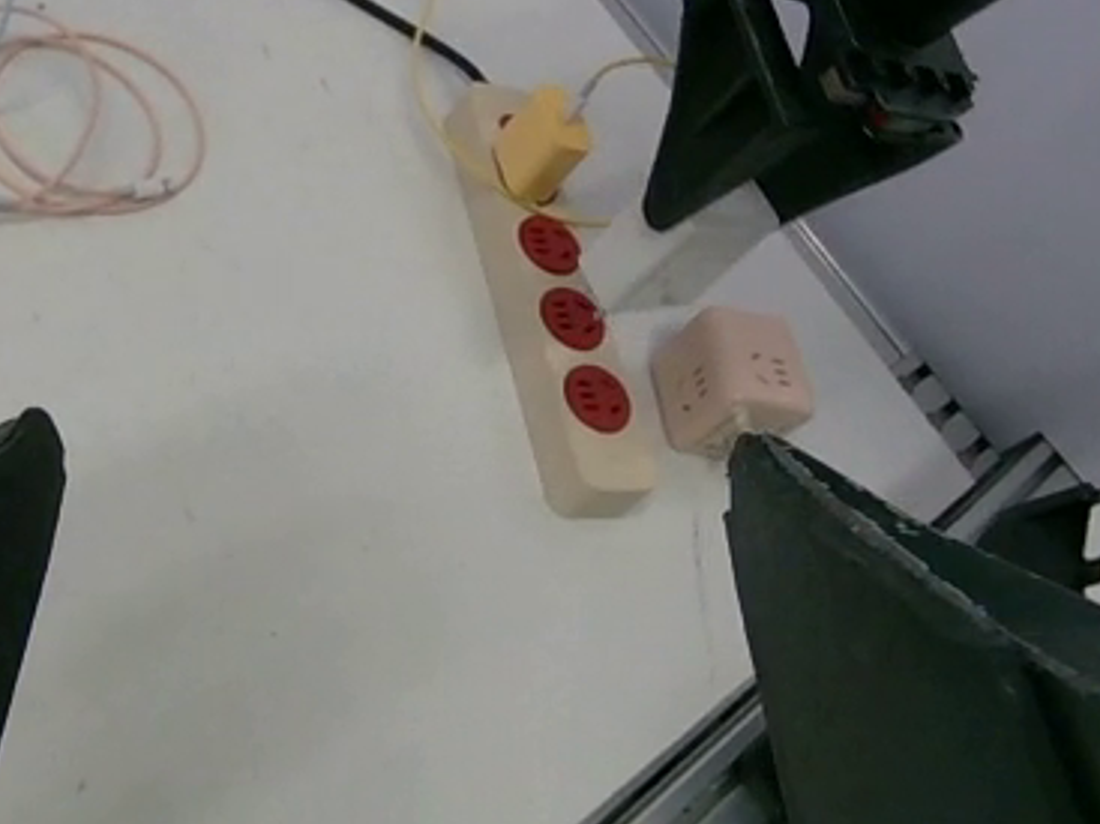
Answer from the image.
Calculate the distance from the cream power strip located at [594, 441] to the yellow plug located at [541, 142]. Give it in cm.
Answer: 15.4
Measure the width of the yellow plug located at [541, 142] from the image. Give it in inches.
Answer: 1.9
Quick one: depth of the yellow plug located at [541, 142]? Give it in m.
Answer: 0.590
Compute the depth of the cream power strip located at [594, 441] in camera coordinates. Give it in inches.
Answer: 21.5
